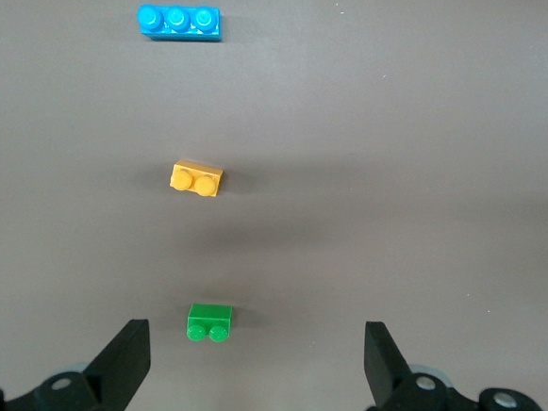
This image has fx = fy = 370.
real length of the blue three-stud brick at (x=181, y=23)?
In the real world, the longest dimension of the blue three-stud brick at (x=181, y=23) is about 95 mm.

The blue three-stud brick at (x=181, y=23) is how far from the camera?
Measured from the camera, the blue three-stud brick at (x=181, y=23) is 435 mm away.

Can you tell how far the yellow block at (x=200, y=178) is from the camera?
The scene depth at the yellow block at (x=200, y=178) is 475 mm.

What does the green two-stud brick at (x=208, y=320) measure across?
To grasp the green two-stud brick at (x=208, y=320), the gripper must open about 62 mm.

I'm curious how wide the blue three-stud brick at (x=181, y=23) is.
From the image, the width of the blue three-stud brick at (x=181, y=23) is estimated at 42 mm.

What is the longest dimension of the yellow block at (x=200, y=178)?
From one end to the other, the yellow block at (x=200, y=178) is roughly 60 mm.

